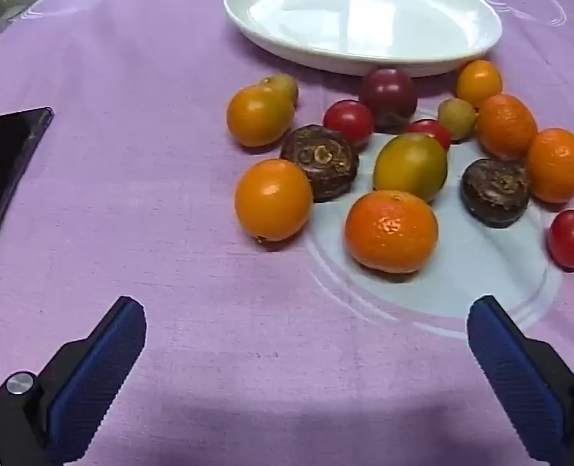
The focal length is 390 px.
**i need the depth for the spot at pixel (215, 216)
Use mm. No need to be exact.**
About 207 mm

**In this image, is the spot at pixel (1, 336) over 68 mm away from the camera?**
Yep

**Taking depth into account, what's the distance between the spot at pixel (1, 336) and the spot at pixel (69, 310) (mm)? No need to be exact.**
About 47 mm

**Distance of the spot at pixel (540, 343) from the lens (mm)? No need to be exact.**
About 80 mm

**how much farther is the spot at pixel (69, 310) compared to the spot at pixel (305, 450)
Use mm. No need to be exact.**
About 37 mm

